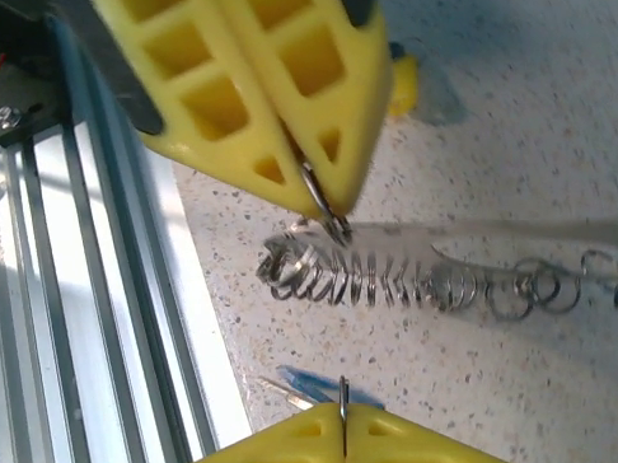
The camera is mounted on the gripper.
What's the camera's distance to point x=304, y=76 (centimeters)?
I'd estimate 9.8 cm.
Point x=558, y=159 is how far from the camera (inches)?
The depth is 10.0 in.
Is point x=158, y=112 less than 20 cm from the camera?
yes
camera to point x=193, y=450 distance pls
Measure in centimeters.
It's roughly 25.0 cm from the lens.
